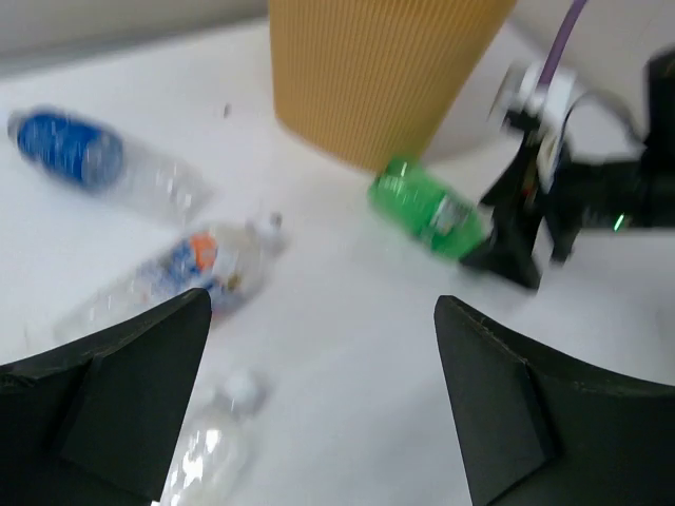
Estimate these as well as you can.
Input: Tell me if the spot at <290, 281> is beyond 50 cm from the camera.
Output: No
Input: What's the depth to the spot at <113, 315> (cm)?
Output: 30.8 cm
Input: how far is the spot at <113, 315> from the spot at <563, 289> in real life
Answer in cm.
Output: 45.0 cm
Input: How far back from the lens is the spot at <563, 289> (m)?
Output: 0.463 m
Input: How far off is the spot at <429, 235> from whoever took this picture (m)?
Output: 0.427 m
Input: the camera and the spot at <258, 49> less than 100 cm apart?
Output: Yes
